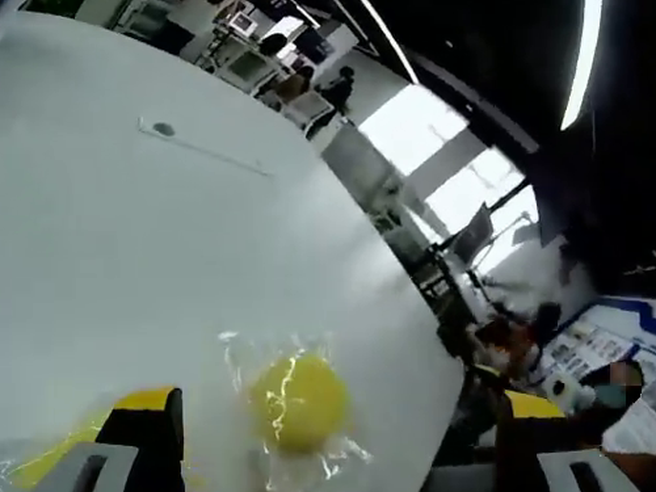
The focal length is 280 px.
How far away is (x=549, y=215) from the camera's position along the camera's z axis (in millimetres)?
800

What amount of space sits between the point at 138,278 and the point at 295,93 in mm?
2883

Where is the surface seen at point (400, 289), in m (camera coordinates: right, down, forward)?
(0.184, 0.109, 0.680)

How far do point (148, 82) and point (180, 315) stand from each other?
0.481m

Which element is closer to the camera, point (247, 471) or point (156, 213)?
point (247, 471)

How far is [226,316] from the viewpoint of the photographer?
0.770ft

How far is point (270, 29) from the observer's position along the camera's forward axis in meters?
4.347

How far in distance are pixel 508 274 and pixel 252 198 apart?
13.116ft

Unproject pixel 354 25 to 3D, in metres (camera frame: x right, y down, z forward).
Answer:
(0.442, -4.163, 3.988)

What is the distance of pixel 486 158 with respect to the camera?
3.751 meters

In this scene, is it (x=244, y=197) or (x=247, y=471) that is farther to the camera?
(x=244, y=197)

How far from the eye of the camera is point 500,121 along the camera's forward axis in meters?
2.953

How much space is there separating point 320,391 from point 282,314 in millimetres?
112

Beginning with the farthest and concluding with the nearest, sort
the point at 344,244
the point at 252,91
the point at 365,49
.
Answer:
the point at 365,49, the point at 252,91, the point at 344,244

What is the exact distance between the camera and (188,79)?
1.778 feet

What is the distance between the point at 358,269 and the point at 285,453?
1.328 ft

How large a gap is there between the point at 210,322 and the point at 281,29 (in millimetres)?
6220

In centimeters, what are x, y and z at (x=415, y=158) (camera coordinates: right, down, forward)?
(144.1, -148.3, 433.0)

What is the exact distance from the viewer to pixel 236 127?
561 mm

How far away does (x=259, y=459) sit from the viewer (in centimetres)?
15.6

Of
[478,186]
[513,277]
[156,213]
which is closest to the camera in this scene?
[156,213]

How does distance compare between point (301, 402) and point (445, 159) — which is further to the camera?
point (445, 159)

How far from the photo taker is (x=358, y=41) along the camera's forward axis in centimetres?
455.3
